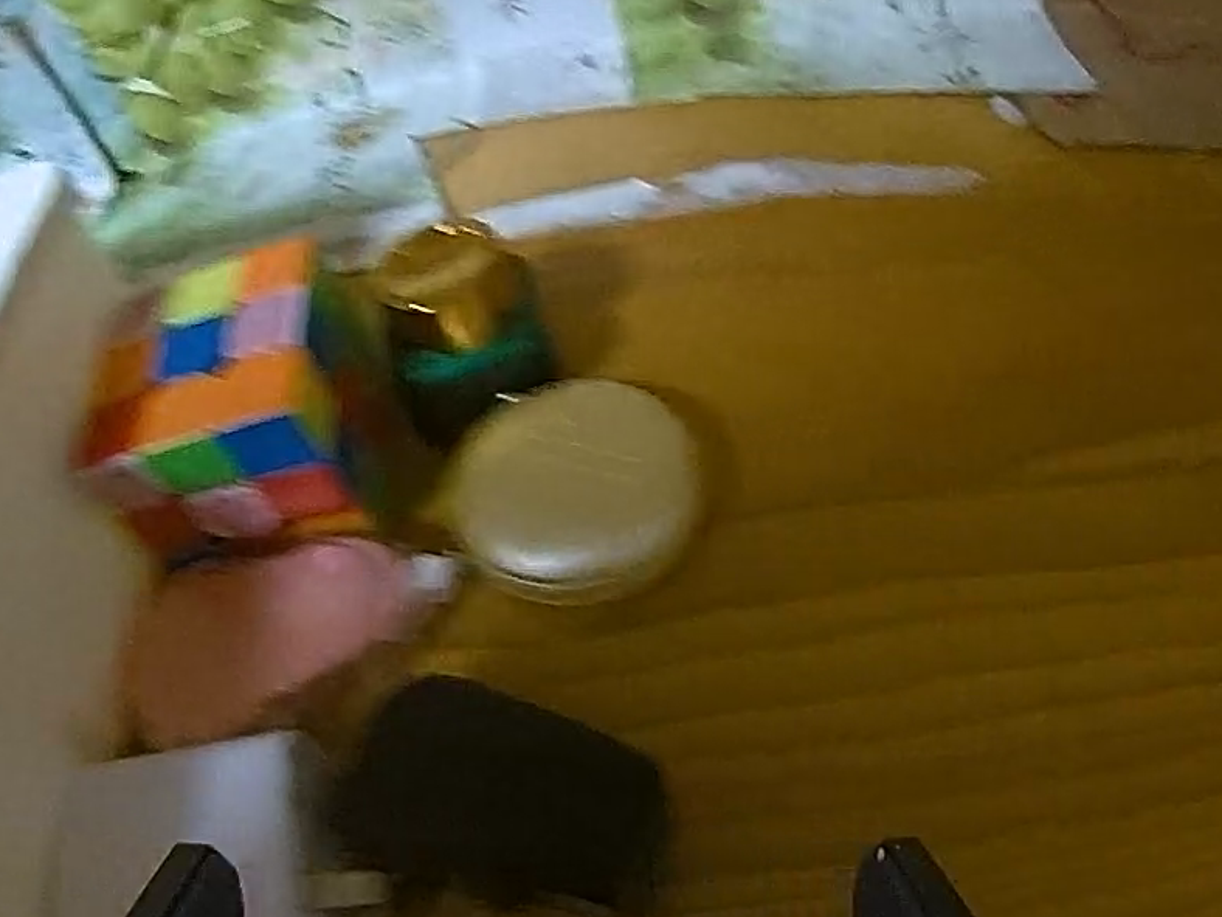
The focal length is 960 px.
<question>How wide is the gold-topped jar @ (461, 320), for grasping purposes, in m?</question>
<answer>Just about 0.037 metres.</answer>
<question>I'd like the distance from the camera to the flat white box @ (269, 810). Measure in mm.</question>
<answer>It's roughly 169 millimetres from the lens.</answer>
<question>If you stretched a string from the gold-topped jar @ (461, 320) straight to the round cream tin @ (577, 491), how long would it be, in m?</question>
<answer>About 0.048 metres, straight-line.</answer>
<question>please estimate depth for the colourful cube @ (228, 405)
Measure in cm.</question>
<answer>Estimated at 18.3 centimetres.</answer>
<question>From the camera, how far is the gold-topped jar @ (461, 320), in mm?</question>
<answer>Depth: 208 millimetres.</answer>
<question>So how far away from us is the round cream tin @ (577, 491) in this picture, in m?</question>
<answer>0.199 metres or so.</answer>
